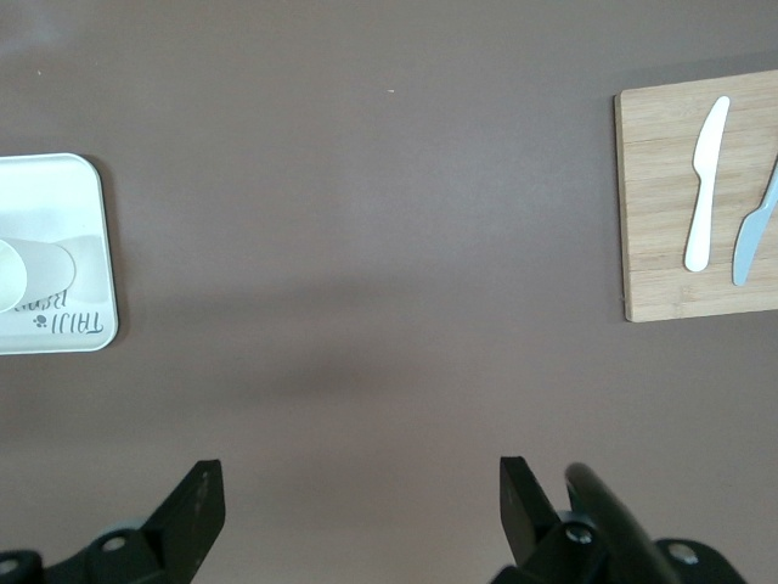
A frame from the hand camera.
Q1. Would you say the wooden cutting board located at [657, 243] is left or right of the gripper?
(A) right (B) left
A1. A

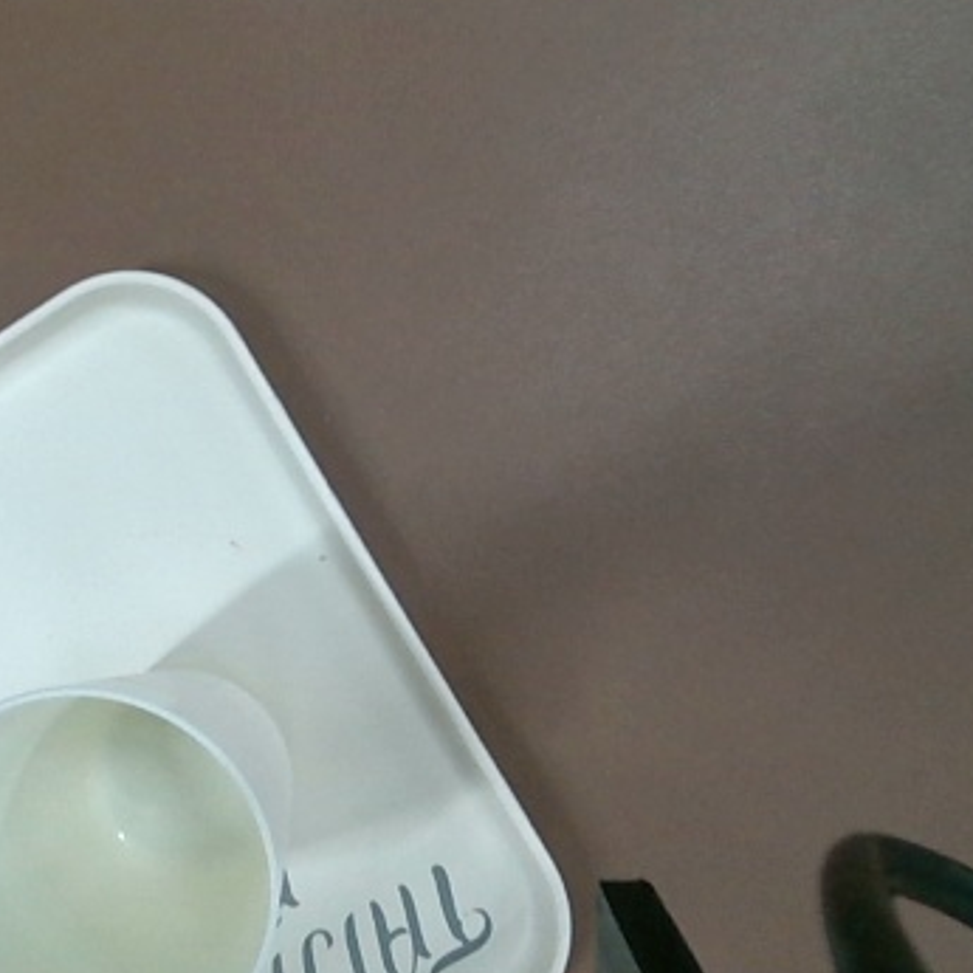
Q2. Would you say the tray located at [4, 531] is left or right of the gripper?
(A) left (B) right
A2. A

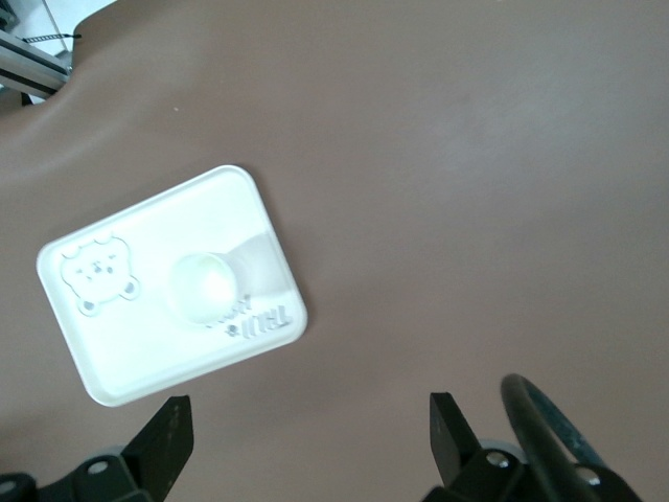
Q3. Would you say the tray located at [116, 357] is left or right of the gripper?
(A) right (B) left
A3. B

